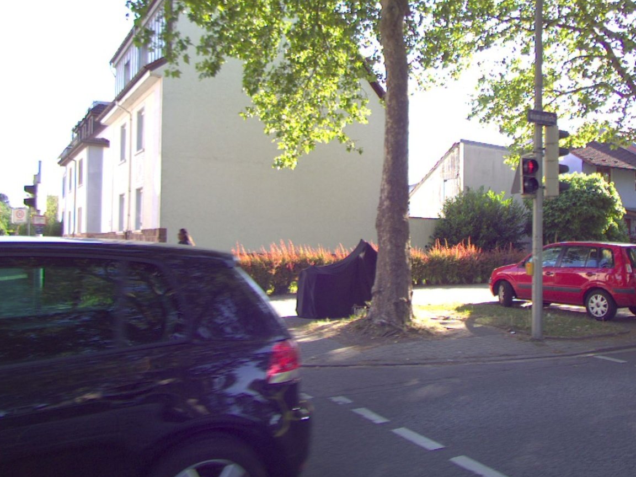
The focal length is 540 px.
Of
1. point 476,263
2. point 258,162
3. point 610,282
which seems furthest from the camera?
point 258,162

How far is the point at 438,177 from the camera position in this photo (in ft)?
91.5

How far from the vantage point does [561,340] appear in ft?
26.1

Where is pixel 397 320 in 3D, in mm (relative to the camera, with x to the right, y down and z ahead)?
(1303, 1283, 8783)

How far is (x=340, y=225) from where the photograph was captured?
23.0 meters

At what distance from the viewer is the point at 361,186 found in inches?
926

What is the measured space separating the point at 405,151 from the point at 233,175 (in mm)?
11859

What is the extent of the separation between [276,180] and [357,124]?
4.62 metres

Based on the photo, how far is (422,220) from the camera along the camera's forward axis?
25.3m

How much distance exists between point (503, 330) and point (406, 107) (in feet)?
13.4

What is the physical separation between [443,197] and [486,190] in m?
2.64

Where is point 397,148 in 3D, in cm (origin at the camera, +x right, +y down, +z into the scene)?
(140, -153, 945)

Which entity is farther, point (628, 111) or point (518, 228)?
point (518, 228)

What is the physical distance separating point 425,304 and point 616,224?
21.2 metres

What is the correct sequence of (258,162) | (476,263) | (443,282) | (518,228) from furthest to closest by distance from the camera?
(518,228) → (258,162) → (476,263) → (443,282)

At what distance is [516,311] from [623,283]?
2.12 metres

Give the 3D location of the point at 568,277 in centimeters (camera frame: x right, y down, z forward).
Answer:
(523, 77, 1101)

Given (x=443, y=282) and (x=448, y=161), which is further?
(x=448, y=161)

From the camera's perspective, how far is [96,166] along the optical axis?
3367cm

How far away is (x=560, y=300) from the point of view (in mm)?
12742

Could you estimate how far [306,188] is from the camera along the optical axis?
871 inches

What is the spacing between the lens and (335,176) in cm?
2281

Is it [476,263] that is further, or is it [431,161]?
[431,161]
